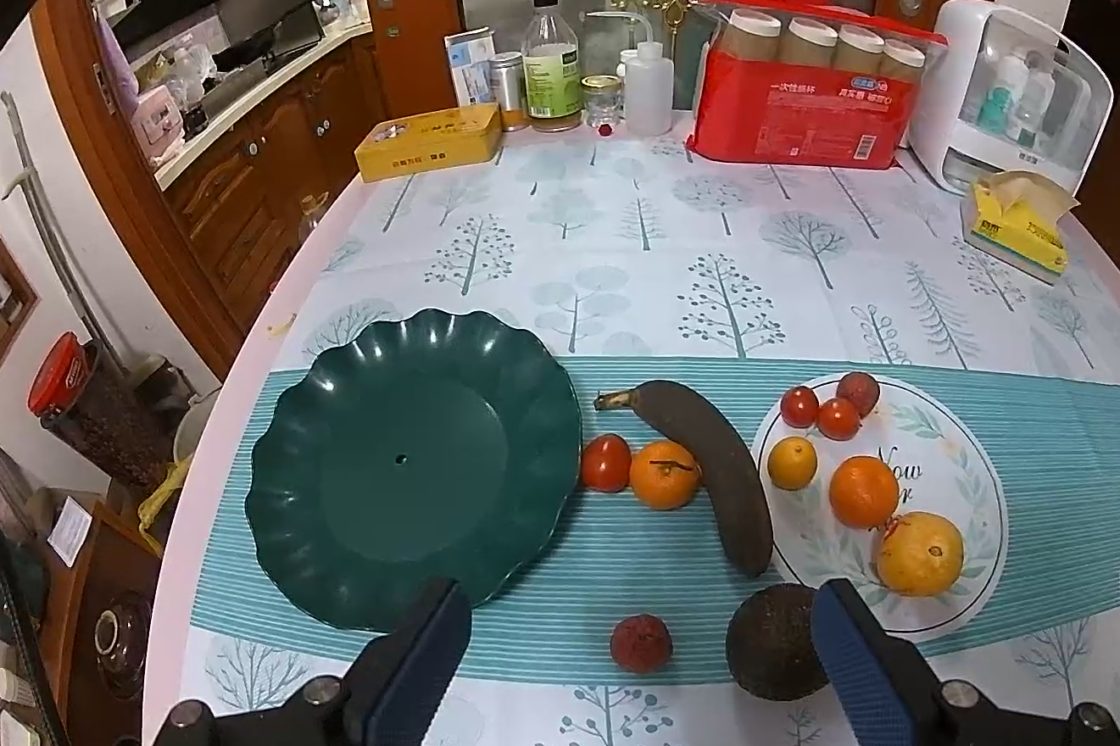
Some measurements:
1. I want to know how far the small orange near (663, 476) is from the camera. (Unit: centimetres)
29.0 cm.
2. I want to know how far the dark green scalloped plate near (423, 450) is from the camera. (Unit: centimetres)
32.7 cm.
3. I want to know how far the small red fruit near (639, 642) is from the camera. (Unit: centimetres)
24.8 cm.
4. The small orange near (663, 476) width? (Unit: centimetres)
3.9 cm.
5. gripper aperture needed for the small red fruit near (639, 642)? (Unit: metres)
0.031 m.
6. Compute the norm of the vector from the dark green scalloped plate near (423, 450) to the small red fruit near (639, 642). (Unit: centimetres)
18.9 cm.
